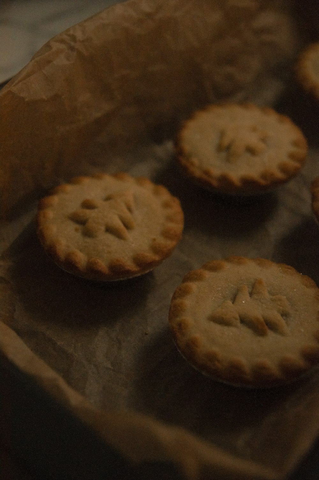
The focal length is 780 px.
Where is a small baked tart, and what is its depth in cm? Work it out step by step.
Position in the image: (109, 225)
Edges: (38, 228), (182, 223)
Apparent span = sqrt((182 - 38)^2 + (228 - 223)^2) = 144 px
Actual span ≈ 7.0 cm
Depth = focal length * actual span / apparent span = 780 * 7.0 / 144 = 37.9 cm
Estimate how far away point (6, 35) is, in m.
0.408
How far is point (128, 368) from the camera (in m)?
0.353
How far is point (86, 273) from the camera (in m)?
0.364
